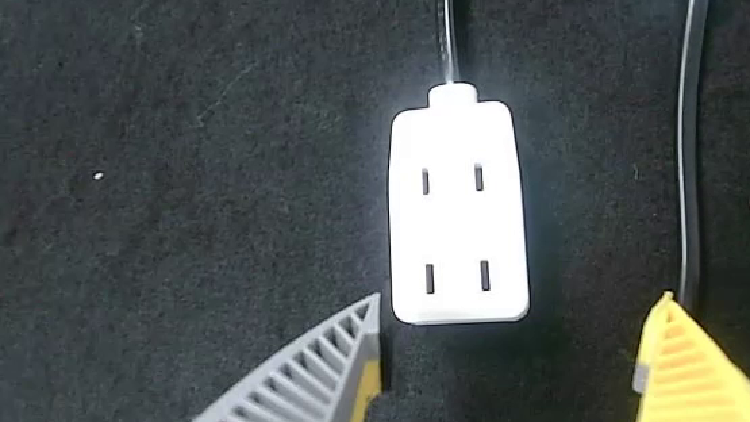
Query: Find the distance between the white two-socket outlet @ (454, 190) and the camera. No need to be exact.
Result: I'd say 13 centimetres.
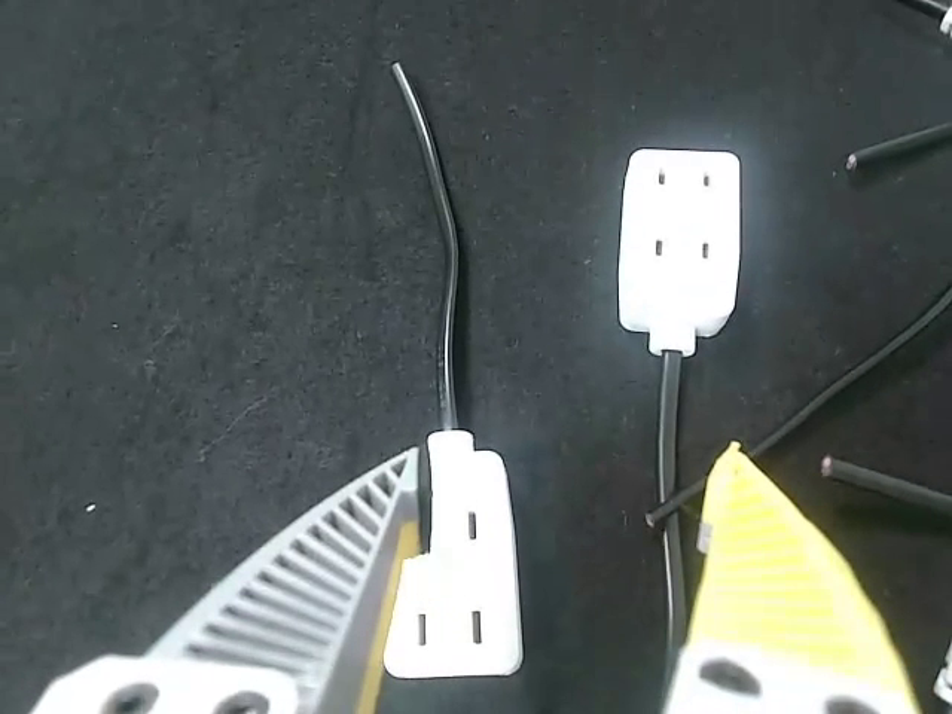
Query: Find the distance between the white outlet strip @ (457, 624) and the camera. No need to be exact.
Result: I'd say 15 centimetres.
